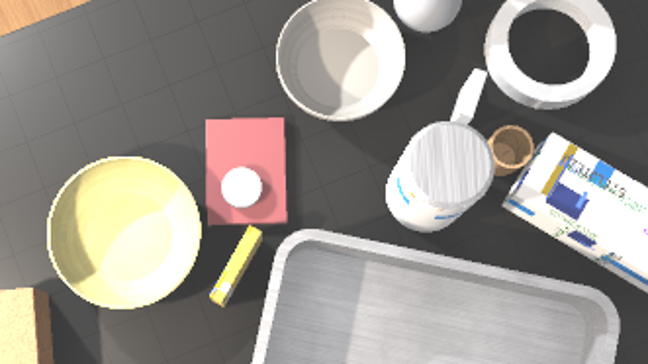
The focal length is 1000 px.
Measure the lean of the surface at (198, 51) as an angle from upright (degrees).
90°.
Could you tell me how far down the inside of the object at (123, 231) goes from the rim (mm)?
30 mm.
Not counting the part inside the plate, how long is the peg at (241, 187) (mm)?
8 mm.
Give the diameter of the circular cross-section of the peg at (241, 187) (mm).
34 mm.
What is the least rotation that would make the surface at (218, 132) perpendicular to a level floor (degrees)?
90°.
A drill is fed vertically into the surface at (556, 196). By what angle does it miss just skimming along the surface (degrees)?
90°.
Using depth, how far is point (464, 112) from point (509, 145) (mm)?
81 mm.
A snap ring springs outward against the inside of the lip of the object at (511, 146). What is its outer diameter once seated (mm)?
30 mm.
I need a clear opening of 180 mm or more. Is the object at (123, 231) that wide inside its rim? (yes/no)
No.
